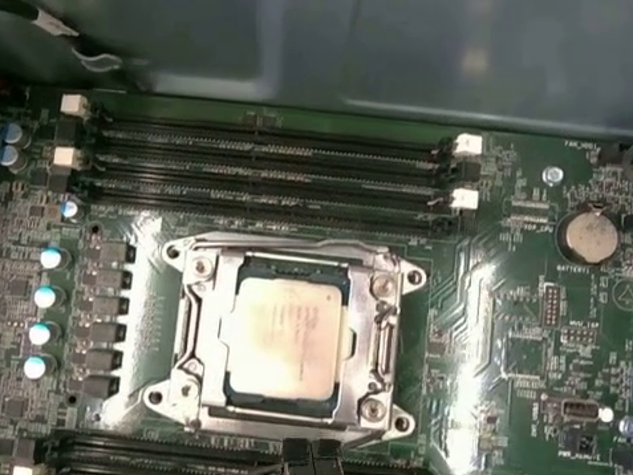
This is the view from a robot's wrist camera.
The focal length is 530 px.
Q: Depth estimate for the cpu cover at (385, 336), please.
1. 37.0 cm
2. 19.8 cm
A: 2.
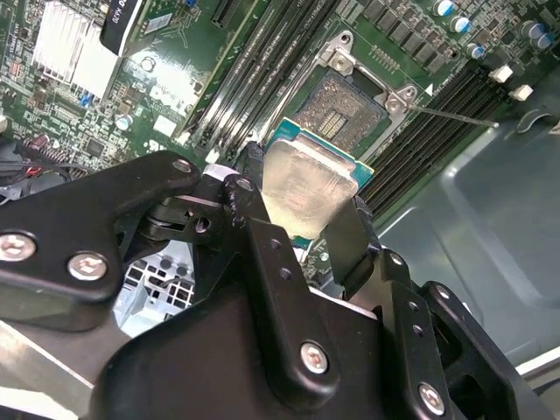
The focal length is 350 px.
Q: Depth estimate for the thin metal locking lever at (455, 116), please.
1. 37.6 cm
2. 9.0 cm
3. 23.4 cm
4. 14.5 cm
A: 3.
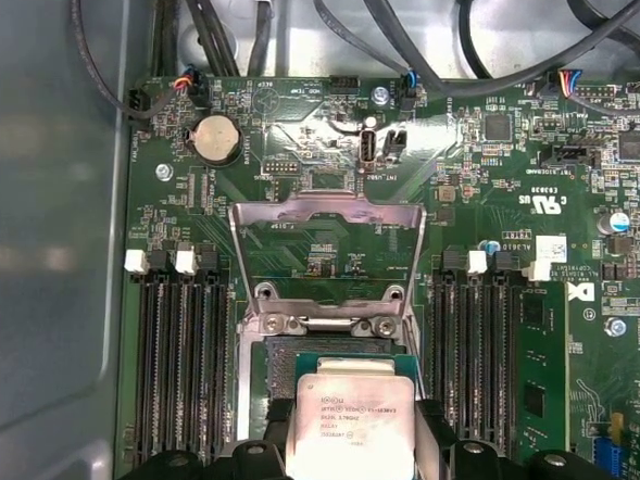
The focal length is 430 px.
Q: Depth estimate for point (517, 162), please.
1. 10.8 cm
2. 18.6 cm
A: 2.
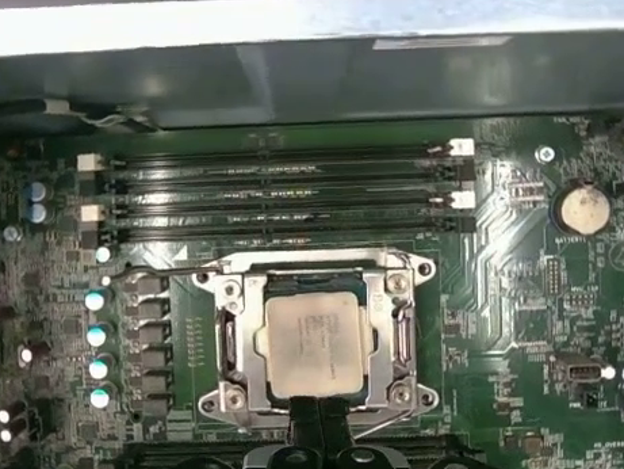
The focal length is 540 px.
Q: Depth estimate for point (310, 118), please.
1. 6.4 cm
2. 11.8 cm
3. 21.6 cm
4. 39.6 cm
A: 3.
